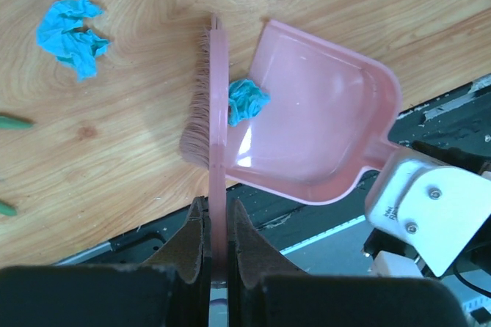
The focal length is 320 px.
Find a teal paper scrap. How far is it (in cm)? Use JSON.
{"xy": [246, 99], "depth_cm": 26.8}
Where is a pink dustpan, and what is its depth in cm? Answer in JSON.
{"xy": [318, 112], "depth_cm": 29.3}
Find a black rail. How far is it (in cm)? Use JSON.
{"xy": [318, 215], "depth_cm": 37.3}
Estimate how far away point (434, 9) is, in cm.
27.6
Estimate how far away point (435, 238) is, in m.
0.150
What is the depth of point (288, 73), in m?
0.276
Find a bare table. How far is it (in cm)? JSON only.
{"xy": [90, 156], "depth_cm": 28.2}
